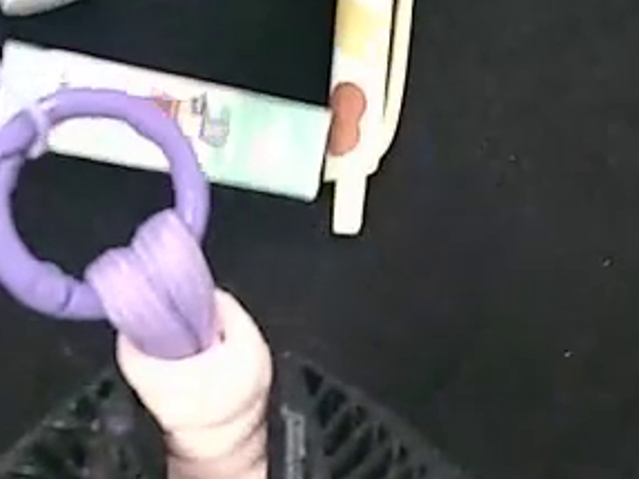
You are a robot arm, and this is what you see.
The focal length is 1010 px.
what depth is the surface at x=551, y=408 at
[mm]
220 mm.
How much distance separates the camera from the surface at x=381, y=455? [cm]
11.3 cm.
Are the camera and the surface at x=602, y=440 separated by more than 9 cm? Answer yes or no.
Yes.
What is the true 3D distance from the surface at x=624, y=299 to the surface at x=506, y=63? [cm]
5.8 cm.
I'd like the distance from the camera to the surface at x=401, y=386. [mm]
212 mm.
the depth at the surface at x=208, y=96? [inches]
7.4 in.
